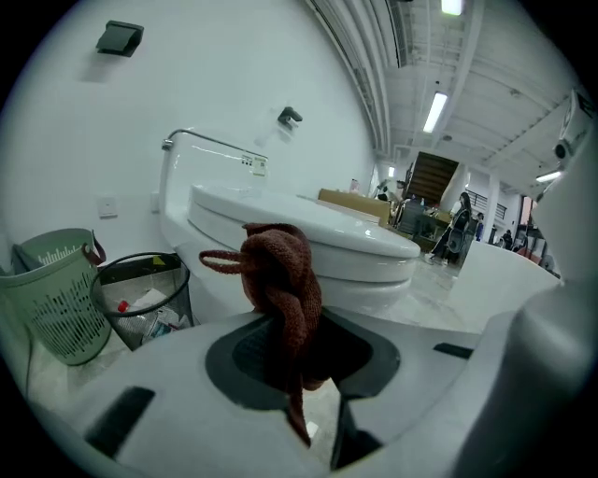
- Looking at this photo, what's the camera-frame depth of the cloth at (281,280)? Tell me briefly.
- It's about 0.3 feet away.
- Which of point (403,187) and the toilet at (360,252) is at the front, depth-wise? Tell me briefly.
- I'd say the toilet at (360,252).
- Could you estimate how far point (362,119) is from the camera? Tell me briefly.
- I'd say 7.1 feet.
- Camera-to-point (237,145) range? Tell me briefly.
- 1.4 feet, roughly.
